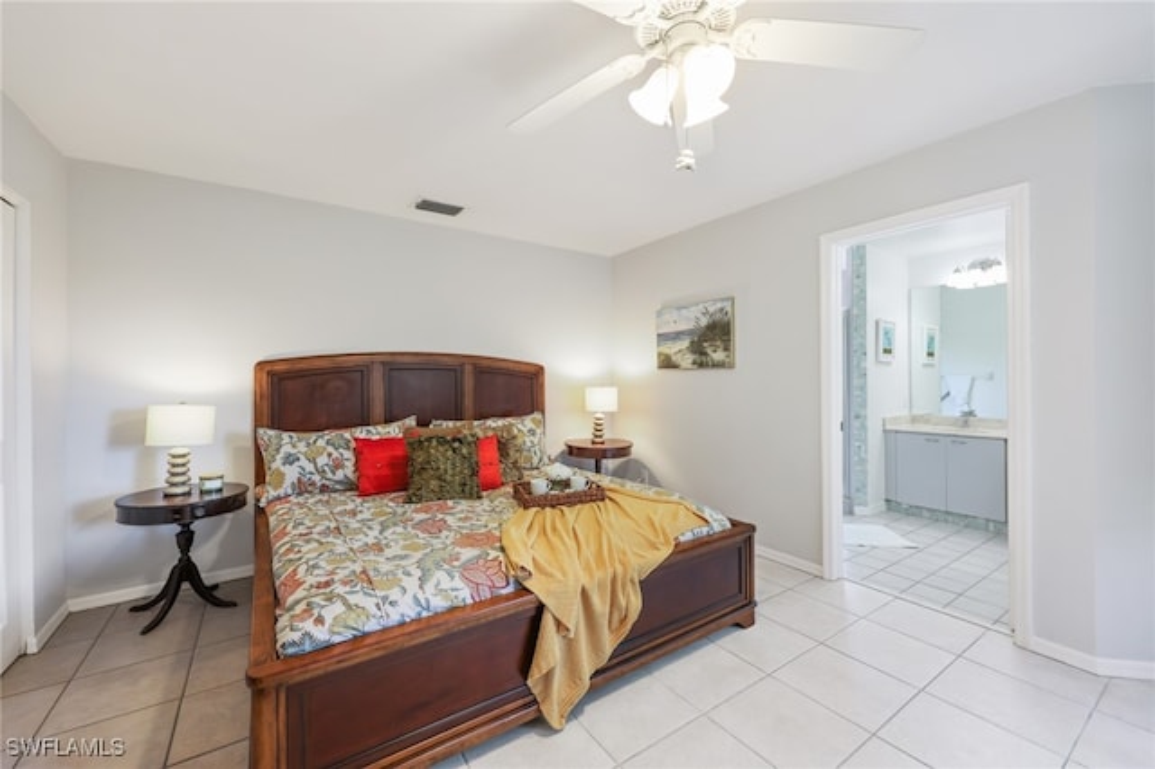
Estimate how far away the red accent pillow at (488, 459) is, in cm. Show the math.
Edges: (485, 435), (492, 490)
Real span: about 35.0 cm
Span in pixels = sqrt((492 - 485)^2 + (490 - 435)^2) = 55 px
Focal length: about 490 px
Depth = focal length * real span / span in pixels = 490 * 35.0 / 55 = 311.8 cm
